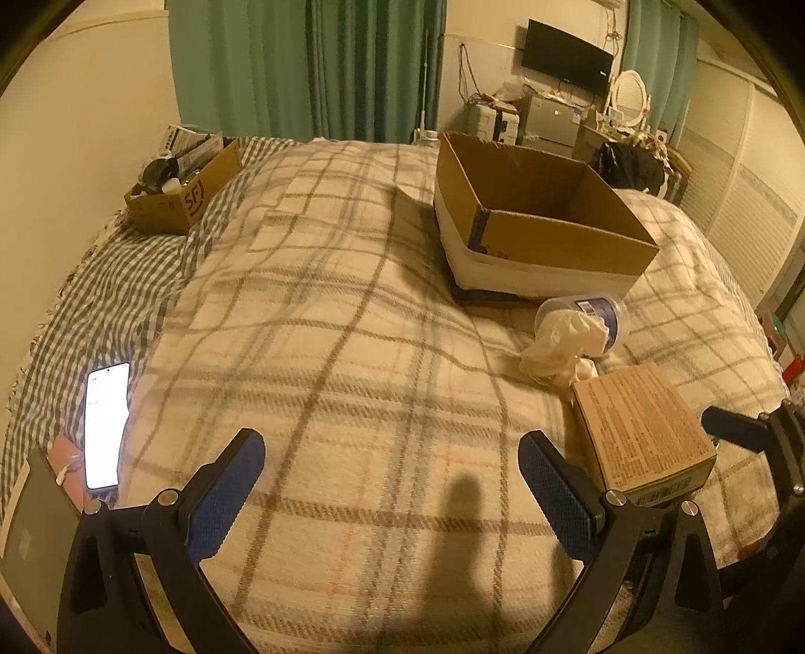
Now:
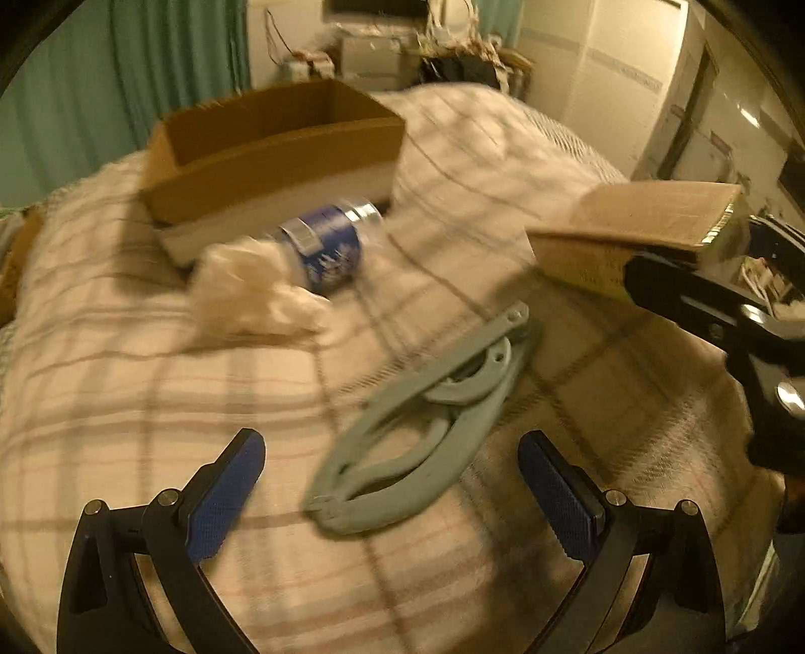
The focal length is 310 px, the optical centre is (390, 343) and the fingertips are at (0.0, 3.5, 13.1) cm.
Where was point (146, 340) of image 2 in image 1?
[458, 349]
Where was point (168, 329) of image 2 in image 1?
[472, 346]
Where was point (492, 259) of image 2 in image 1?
[698, 385]
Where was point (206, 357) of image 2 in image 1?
[524, 390]
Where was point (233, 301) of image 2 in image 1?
[570, 357]
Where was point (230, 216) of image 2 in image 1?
[532, 270]
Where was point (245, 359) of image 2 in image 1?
[552, 403]
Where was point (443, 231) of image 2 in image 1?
[659, 346]
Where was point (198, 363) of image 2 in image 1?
[522, 394]
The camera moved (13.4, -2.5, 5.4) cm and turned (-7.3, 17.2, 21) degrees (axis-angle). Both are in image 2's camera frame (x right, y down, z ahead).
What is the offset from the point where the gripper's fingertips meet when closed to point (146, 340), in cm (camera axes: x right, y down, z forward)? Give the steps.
In image 1: (458, 349)
Lens distortion: too large to triangulate
Depth by eye ≈ 15.3 cm
Right of the camera ≈ -15.6 cm
Down from the camera ≈ -0.2 cm
From the fingertips = (right, down, depth) − fingertips = (-15.6, -0.2, 15.3) − (0.0, 3.5, 13.1) = (-15.6, -3.7, 2.2) cm
Is that point where the fingertips would close? no
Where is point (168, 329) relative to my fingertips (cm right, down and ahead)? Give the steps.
In image 1: (472, 346)
Lens distortion: too large to triangulate
Depth by eye ≈ 17.2 cm
Right of the camera ≈ -15.2 cm
Down from the camera ≈ -1.0 cm
From the fingertips = (right, down, depth) − fingertips = (-15.2, -1.0, 17.2) − (0.0, 3.5, 13.1) = (-15.2, -4.5, 4.1) cm
Is that point where the fingertips would close? no
